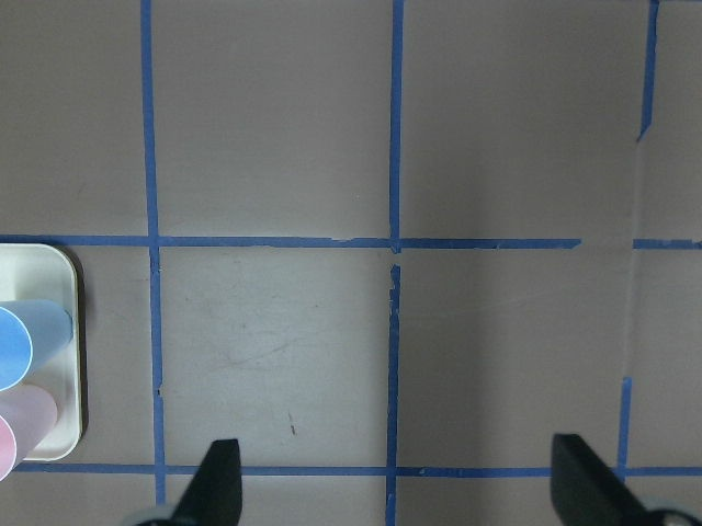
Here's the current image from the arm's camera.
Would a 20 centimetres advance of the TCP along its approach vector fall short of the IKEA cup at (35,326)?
yes
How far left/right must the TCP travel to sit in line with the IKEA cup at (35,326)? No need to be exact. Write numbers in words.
twenty-nine centimetres left
